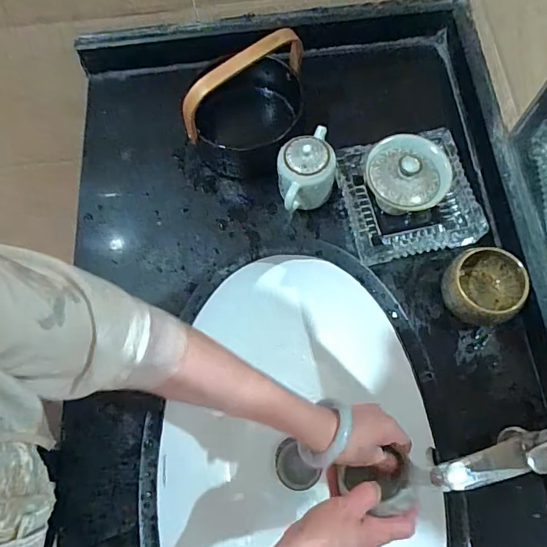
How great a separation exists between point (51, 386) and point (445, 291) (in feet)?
1.312

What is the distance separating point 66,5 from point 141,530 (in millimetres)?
628

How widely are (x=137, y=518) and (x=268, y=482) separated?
0.635 ft

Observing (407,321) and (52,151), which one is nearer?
(407,321)

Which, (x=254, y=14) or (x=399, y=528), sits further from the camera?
(x=254, y=14)

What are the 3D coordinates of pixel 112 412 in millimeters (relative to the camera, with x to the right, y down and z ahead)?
(-180, 155, 505)

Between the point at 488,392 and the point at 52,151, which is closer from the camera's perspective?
the point at 488,392

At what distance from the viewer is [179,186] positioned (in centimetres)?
60.3

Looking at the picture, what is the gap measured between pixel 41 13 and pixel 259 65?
0.287 m

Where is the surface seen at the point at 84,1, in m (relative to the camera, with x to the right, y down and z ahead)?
(-0.239, -0.343, 0.570)

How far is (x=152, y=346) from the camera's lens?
360 millimetres

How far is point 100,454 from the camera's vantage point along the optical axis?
49.3 centimetres

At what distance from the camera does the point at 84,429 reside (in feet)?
1.632

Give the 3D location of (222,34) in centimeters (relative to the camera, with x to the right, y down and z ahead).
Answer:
(-7.2, -33.5, 63.5)

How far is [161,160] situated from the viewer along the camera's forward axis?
0.620m

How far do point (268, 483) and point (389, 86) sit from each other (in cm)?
57.9

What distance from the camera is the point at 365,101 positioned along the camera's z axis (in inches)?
25.51

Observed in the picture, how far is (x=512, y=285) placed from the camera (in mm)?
519

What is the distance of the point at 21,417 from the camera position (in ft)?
1.127

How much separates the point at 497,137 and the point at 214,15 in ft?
1.318

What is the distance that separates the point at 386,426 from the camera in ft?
1.542

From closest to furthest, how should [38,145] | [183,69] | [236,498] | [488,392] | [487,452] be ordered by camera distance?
[487,452] → [488,392] → [236,498] → [183,69] → [38,145]

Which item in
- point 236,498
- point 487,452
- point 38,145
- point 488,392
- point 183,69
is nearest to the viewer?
point 487,452
